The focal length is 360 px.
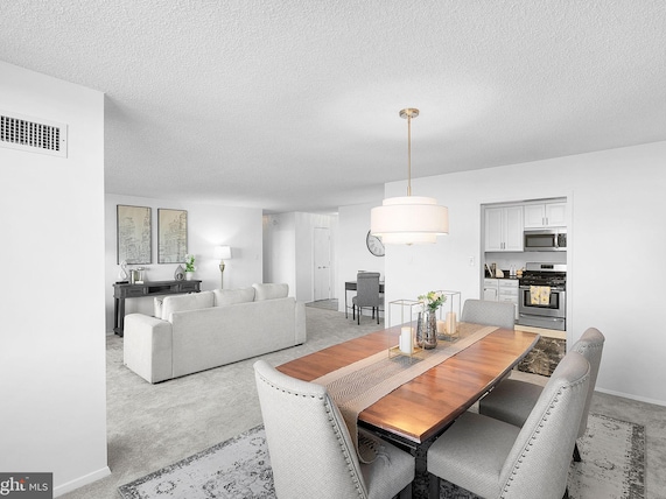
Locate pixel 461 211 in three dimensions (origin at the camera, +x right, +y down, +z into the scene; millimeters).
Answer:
(1602, -472, 4482)

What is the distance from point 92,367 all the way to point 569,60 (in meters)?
3.15

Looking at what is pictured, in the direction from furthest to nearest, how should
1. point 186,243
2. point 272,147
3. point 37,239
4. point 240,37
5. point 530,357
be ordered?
point 186,243 > point 530,357 > point 272,147 > point 37,239 > point 240,37

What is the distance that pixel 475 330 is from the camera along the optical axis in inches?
116

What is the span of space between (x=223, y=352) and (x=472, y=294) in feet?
10.0

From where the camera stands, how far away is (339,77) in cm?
204

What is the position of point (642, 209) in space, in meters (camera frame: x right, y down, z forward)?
(2.84, -0.37, 3.24)

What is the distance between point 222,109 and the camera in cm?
253

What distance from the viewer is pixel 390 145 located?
338 cm

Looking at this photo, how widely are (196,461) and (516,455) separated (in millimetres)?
1988

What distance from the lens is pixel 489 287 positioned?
6175mm

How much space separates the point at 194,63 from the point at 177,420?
2.64 m

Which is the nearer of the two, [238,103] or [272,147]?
[238,103]

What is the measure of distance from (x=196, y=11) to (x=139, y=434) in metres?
2.82

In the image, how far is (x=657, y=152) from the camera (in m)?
3.18

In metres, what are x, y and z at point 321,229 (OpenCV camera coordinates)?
(-0.30, -0.55, 9.82)

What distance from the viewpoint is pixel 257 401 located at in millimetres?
3350

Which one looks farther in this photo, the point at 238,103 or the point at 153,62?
the point at 238,103

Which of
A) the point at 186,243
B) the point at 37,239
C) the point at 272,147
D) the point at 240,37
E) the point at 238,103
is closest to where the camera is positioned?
the point at 240,37

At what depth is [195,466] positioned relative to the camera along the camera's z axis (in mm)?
2346

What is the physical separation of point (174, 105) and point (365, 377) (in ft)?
7.00

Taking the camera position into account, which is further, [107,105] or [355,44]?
[107,105]

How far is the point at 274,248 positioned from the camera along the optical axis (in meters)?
9.76
